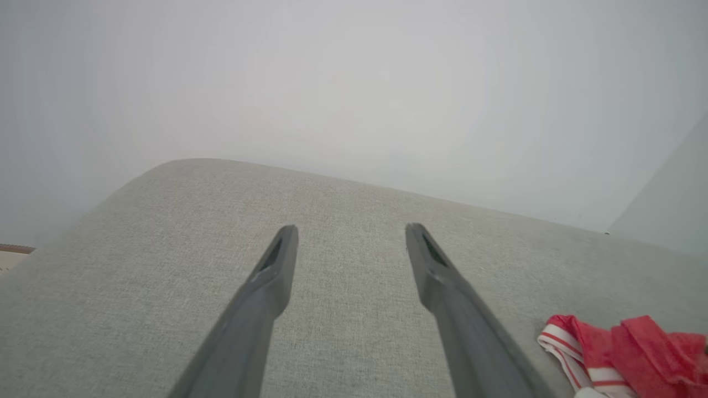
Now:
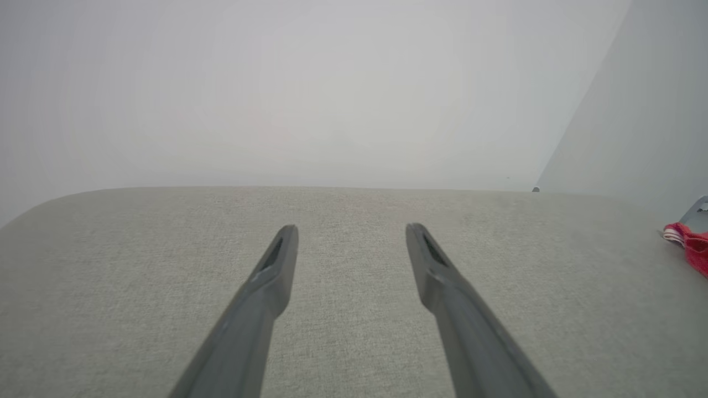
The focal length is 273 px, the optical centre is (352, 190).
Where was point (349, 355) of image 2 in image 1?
[433, 327]
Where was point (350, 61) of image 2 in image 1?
[445, 81]
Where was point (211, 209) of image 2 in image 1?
[310, 190]
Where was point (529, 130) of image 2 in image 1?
[610, 172]
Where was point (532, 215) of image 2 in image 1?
[605, 253]
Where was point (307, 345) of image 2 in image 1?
[398, 311]
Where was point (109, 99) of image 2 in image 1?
[237, 85]
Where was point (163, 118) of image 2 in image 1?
[275, 108]
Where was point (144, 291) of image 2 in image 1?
[268, 241]
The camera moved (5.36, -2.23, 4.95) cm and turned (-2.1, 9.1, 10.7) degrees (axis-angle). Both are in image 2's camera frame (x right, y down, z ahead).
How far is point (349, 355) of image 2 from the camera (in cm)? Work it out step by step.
In image 1: (433, 327)
Lens distortion: small
Without the rotation = (433, 327) rotated by (2.1, -9.1, -10.7) degrees = (408, 297)
Disparity in x = 408 − 349 = 59 px
Pixels from centre = 408 − 352 = 56 px
Depth = (focal length × move right − pixels from centre × move ahead) / disparity = (273 × 5.36 − 56 × 4.95) / 59 = (1463.28 − 277.2) / 59 = 1186.08 / 59 = 20.1 cm
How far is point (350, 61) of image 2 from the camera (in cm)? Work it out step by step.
In image 1: (445, 81)
Lens distortion: small
Without the rotation = (445, 81) rotated by (2.1, -9.1, -10.7) degrees = (378, 62)
Disparity in x = 378 − 350 = 28 px
Pixels from centre = 378 − 352 = 26 px
Depth = (focal length × move right − pixels from centre × move ahead) / disparity = (273 × 5.36 − 26 × 4.95) / 28 = (1463.28 − 128.7) / 28 = 1334.58 / 28 = 47.7 cm
